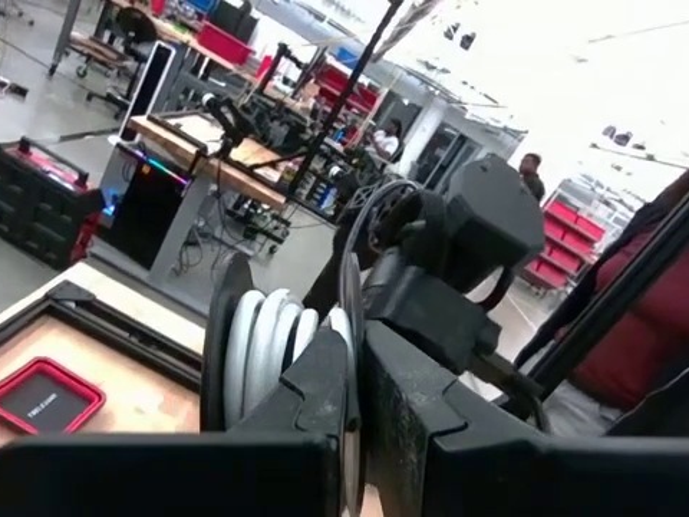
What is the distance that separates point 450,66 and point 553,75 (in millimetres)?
1061

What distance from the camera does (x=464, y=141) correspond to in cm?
527.9

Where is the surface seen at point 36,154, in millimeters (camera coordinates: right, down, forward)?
(-1441, -488, 2046)

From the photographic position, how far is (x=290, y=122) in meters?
3.241

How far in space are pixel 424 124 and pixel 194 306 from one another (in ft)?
11.930

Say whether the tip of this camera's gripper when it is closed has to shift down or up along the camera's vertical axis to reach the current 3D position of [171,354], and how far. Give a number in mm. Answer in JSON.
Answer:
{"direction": "down", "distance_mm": 146}

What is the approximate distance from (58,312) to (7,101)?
3.889 metres

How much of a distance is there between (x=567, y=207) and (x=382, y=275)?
219.66 inches

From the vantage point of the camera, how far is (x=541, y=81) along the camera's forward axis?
16.728ft

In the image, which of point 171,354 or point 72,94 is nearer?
point 171,354

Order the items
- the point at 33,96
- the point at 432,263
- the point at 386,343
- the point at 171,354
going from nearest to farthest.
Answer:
the point at 386,343, the point at 432,263, the point at 171,354, the point at 33,96

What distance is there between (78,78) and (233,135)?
3.868 m

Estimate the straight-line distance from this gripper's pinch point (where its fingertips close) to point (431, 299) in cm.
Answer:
12.6

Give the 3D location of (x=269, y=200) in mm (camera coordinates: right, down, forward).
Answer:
(-359, -274, 2177)

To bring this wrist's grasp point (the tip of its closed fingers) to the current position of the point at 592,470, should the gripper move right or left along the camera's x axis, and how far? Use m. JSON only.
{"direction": "right", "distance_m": 0.018}

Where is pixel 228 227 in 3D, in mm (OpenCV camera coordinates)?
(-899, -239, 3541)

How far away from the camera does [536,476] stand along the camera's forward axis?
37 millimetres

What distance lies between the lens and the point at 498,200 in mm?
266

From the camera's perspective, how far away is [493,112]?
17.110 ft

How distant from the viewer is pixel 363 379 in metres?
0.091

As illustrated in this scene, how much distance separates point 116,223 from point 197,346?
6.525ft

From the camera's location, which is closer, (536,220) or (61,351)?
(536,220)

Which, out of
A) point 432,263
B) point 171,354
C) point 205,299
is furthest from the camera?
point 205,299

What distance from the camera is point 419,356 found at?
85 millimetres

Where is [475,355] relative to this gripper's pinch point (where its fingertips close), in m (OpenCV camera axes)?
(0.063, 0.027, 0.122)

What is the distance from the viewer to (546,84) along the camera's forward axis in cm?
509.7

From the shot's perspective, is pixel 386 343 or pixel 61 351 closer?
pixel 386 343
